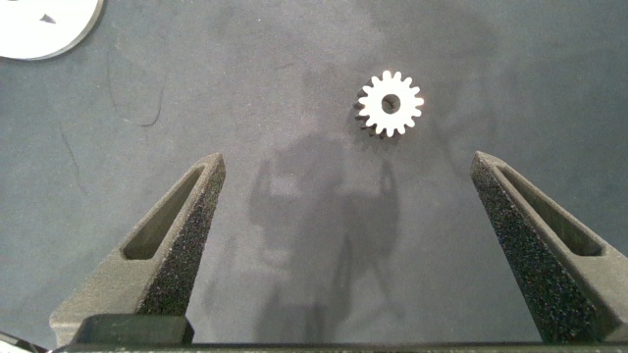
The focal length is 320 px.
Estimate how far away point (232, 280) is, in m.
0.291
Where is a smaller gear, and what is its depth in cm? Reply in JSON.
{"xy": [391, 103], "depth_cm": 26.9}
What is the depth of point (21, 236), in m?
0.283
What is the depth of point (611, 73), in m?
0.279
